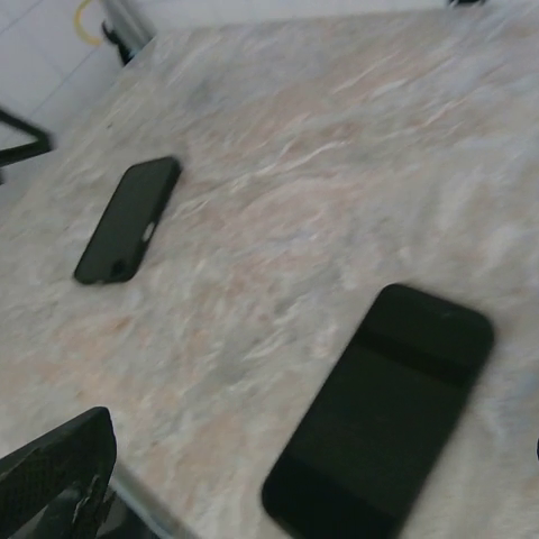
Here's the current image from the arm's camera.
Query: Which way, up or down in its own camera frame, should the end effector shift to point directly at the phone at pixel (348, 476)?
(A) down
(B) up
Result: A
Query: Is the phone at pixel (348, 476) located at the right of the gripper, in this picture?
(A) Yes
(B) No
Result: A
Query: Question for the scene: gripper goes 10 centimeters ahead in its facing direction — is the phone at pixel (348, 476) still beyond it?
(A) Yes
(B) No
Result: B
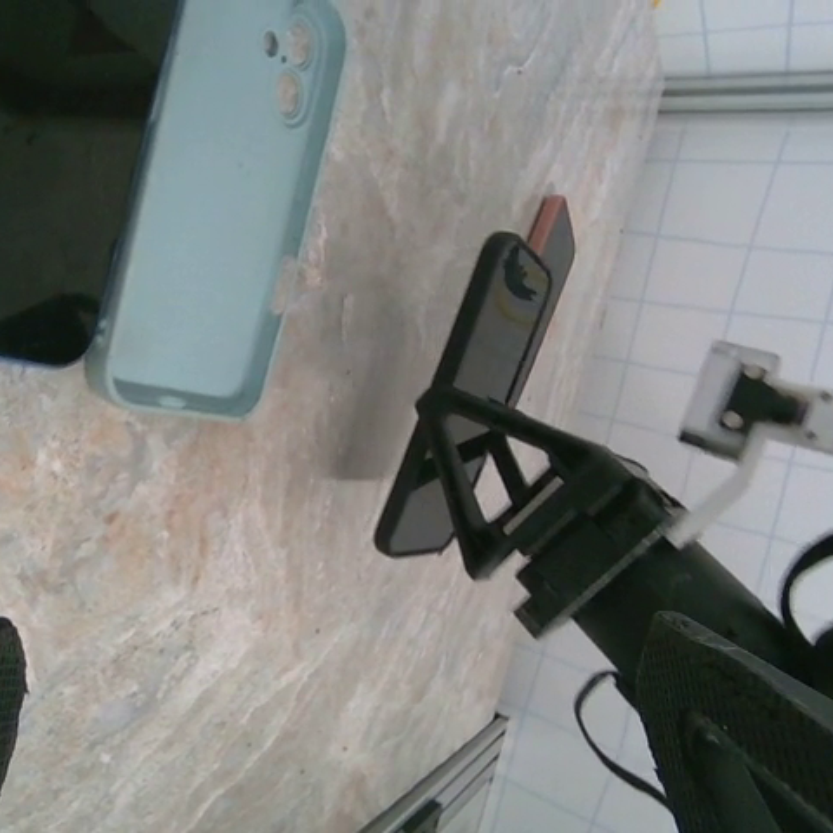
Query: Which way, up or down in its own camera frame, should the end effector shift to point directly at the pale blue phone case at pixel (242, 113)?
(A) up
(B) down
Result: A
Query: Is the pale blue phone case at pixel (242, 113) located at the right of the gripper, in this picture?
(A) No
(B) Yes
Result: A
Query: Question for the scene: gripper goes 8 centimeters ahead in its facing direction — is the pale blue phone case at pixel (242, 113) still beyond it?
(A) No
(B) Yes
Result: B
